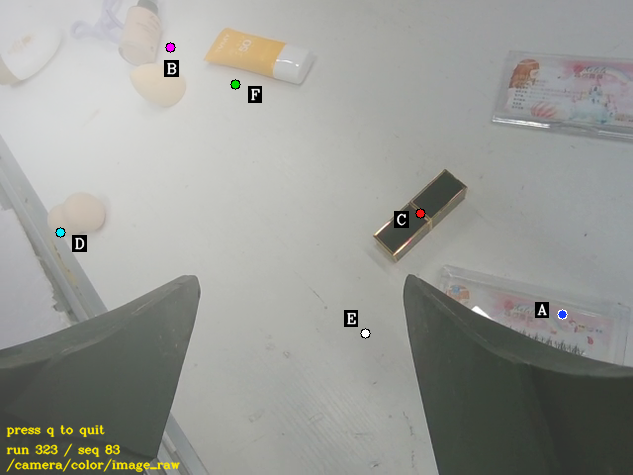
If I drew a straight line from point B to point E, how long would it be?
They're about 38.4 centimeters apart.
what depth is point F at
39.5 centimeters or so.
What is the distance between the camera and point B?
I'd estimate 43.7 centimeters.
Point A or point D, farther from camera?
point D
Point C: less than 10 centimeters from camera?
No.
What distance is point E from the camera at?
Depth: 29.2 centimeters.
